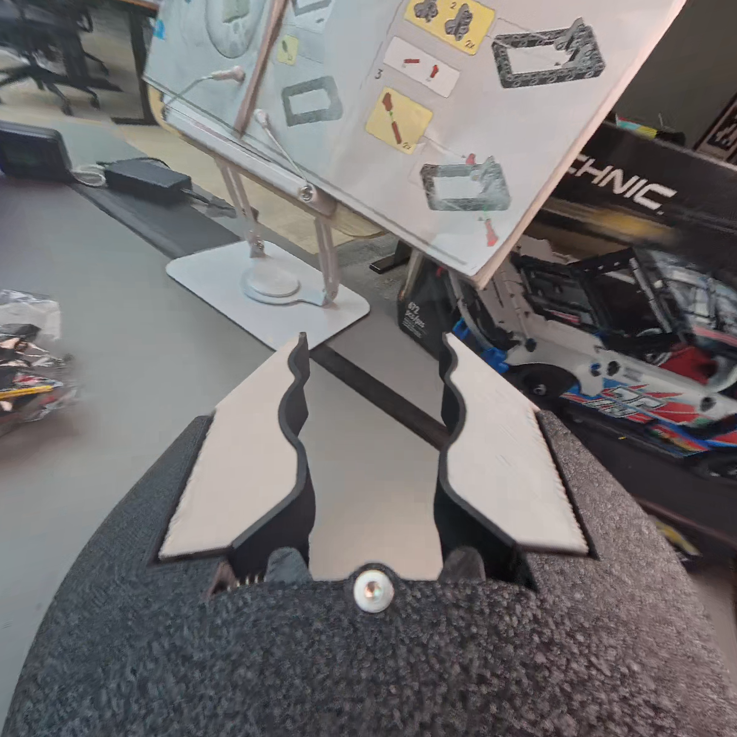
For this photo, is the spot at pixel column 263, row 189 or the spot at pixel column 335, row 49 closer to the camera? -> the spot at pixel column 335, row 49
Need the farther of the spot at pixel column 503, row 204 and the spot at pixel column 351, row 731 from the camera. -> the spot at pixel column 503, row 204
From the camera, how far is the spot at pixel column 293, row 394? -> 3.9 inches
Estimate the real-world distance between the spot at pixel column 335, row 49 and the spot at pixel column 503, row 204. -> 6.9 inches
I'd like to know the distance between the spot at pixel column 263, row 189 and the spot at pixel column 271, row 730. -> 111.4 inches
